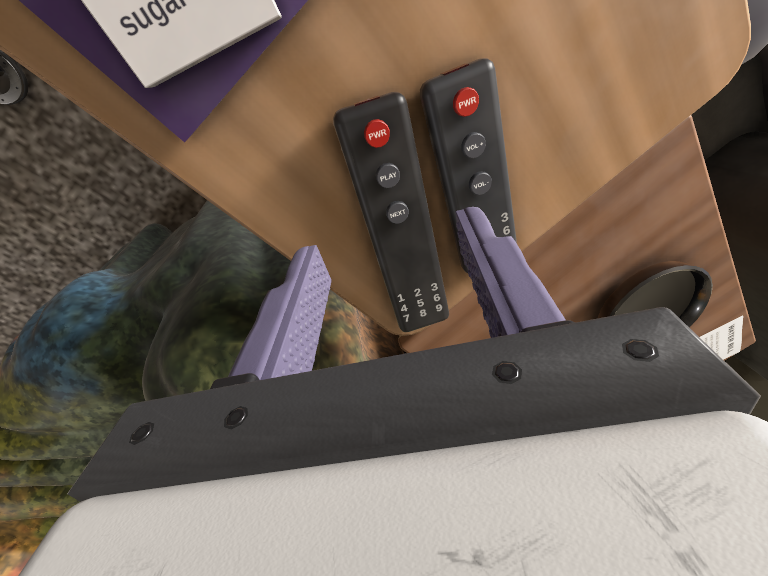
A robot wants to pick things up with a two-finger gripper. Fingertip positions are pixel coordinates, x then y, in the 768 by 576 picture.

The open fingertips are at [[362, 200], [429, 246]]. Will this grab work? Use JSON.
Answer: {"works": false, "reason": "too_narrow"}

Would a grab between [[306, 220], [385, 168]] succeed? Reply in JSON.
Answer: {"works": false, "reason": "finger_hits_object"}

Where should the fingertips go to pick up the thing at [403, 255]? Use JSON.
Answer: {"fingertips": [[357, 243], [441, 216]]}

